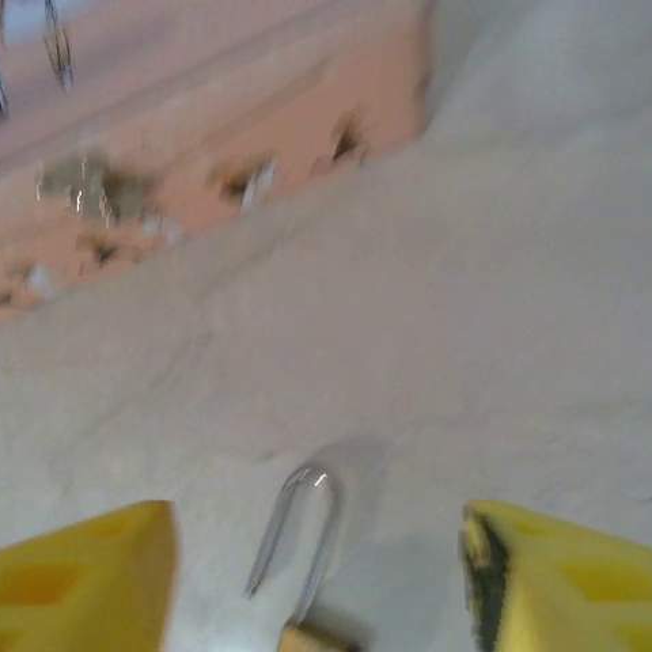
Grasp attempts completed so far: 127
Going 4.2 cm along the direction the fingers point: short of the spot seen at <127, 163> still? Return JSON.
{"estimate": true}
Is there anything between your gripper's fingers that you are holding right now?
No, your gripper is open and isn't holding anything.
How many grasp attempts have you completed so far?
127 grasp attempts
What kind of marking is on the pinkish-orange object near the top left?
Blurry dark, brown and white patches
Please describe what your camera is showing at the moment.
Your open yellow gripper fingers are above a pale, faintly creased surface, with a U-shaped metal shackle at the bottom and a blurry pinkish-orange object with dark and white patches at the top left.
